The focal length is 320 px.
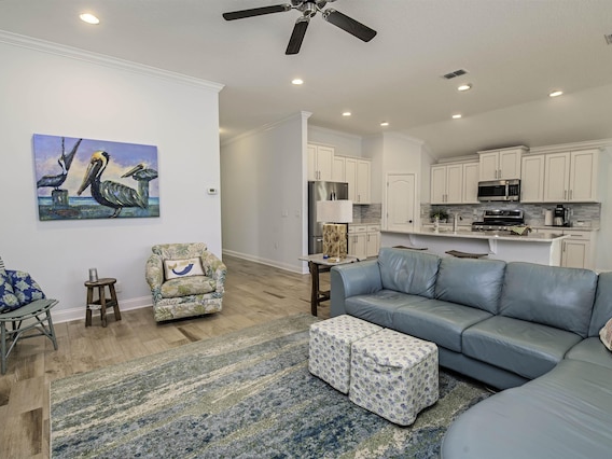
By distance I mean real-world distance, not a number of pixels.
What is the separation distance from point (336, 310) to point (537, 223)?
5.55 m

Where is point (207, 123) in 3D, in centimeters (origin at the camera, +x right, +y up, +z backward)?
(-139, 150, -447)

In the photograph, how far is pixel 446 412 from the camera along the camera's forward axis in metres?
1.95

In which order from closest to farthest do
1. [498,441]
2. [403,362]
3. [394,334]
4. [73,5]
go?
1. [498,441]
2. [403,362]
3. [394,334]
4. [73,5]

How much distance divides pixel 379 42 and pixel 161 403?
12.3ft

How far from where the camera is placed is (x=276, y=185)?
21.4 ft

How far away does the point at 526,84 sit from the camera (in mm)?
4399

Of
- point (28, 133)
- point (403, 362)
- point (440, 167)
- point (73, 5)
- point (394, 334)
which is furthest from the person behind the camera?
point (440, 167)

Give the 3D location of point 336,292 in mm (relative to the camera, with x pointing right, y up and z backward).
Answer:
(304, -625, -3135)

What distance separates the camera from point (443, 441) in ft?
3.81

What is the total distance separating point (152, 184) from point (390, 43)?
10.6 feet

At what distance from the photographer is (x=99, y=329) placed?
3.36 meters

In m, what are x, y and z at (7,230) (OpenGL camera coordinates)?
(-3.06, -0.01, -3.24)

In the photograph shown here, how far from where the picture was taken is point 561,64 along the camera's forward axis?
3.77 metres

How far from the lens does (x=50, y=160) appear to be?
3394 mm

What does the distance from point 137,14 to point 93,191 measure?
1939mm

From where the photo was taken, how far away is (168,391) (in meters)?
2.21

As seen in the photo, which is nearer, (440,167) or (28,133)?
(28,133)

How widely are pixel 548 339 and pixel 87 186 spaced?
4.49m

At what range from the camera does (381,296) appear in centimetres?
298

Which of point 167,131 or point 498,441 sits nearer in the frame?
point 498,441

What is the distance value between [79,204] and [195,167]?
1.44 m

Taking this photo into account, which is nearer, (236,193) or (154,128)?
(154,128)
